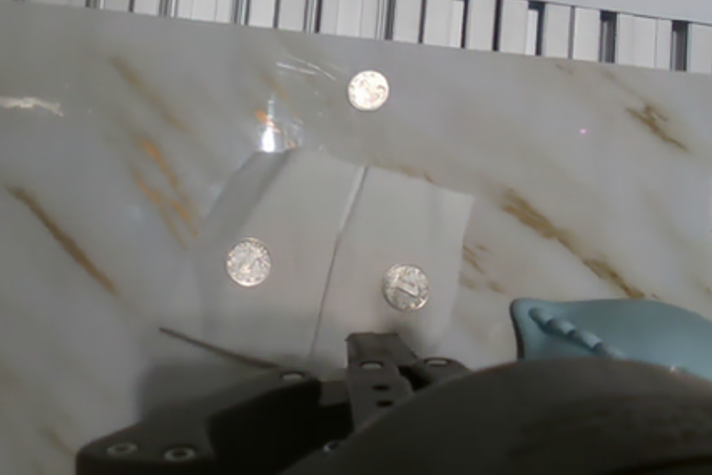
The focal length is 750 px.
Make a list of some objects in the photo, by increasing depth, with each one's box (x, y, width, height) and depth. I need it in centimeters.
silver coin: [226, 238, 45, 50], 40.1 cm
white paper piece: [165, 149, 310, 219], 40.2 cm
silver coin: [383, 264, 47, 47], 40.2 cm
silver coin: [348, 70, 41, 40], 46.1 cm

